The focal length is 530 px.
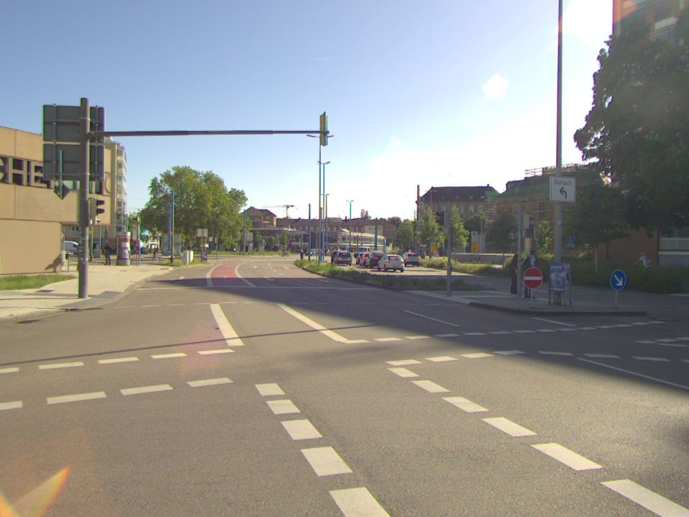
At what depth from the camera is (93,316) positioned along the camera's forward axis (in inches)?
447

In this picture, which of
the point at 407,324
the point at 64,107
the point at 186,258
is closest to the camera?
the point at 407,324

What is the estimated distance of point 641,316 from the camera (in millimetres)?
13886

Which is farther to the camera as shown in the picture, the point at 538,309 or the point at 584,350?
the point at 538,309

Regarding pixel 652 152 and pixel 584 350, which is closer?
pixel 584 350

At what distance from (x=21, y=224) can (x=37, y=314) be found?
1971 cm

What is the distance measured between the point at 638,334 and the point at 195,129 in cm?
1400

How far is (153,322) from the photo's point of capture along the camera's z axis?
33.8 ft

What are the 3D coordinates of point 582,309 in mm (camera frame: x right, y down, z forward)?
(6599, 1361, 14958)

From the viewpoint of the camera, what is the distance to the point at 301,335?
9.04m

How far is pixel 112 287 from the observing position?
773 inches

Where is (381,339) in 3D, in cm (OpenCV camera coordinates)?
(61, 131, 902)

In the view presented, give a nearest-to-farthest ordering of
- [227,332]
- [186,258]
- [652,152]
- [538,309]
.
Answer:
[227,332] → [538,309] → [652,152] → [186,258]

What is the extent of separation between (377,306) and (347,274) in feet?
54.4

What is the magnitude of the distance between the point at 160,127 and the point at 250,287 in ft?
20.4

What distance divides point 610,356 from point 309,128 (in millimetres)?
13180

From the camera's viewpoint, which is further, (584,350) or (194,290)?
(194,290)

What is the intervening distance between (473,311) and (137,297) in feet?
32.0

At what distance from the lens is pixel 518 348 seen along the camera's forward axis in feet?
27.9

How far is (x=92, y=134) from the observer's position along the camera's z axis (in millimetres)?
16955

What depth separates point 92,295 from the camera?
16544mm

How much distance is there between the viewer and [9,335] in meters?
8.68

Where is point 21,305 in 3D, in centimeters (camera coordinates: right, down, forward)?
(-779, 109, 1240)
